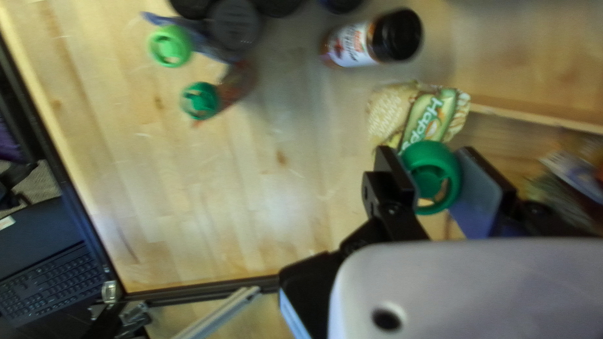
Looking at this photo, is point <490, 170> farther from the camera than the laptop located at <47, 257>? no
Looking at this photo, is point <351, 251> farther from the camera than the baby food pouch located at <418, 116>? no
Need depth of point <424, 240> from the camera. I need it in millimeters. around 105 millimeters
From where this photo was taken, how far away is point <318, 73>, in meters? around 0.398 meters
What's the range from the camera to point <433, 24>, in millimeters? around 369 millimeters
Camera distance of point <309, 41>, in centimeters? around 38.4 centimeters
